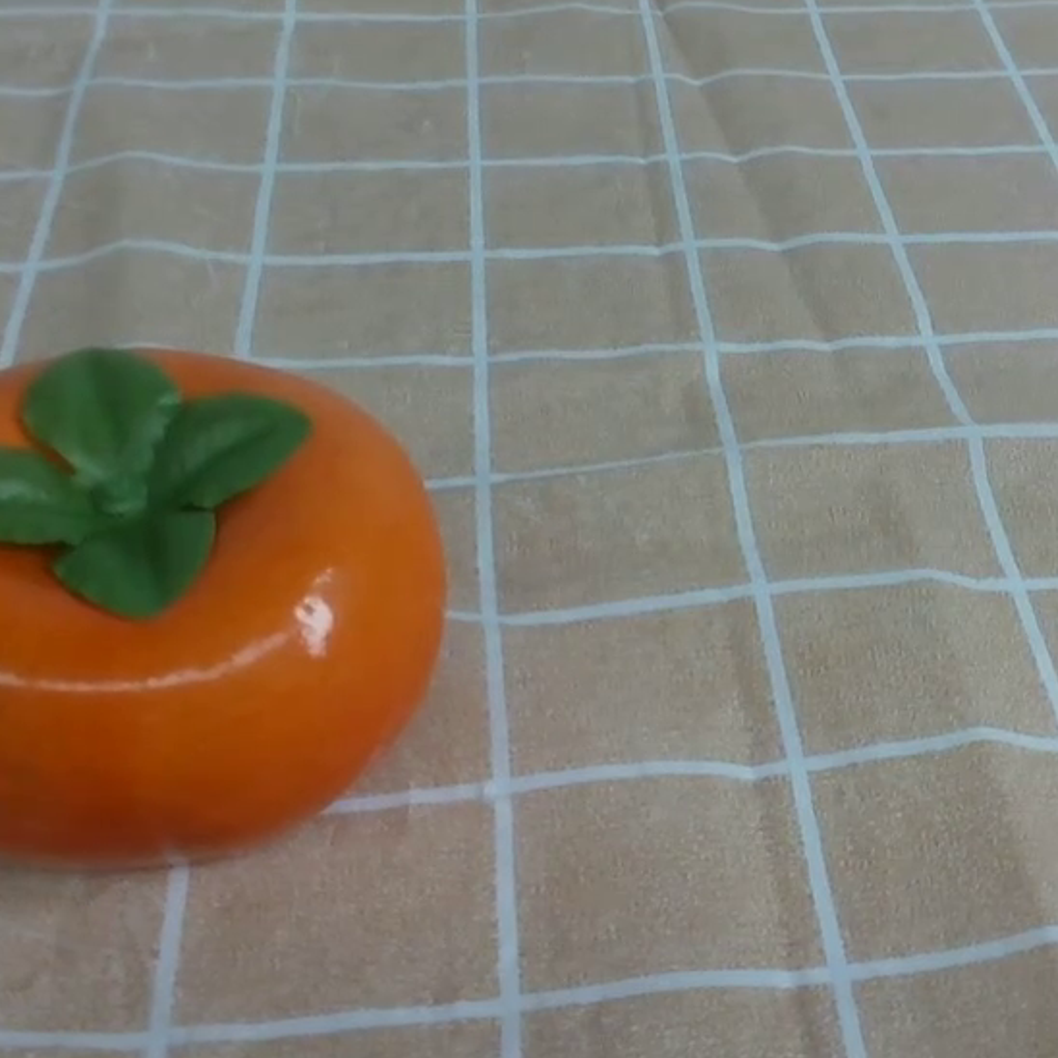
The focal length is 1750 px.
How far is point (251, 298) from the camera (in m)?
0.37
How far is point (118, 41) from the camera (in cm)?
45.4
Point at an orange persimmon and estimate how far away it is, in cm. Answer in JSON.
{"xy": [124, 574], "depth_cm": 23.0}
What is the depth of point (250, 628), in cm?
23.0
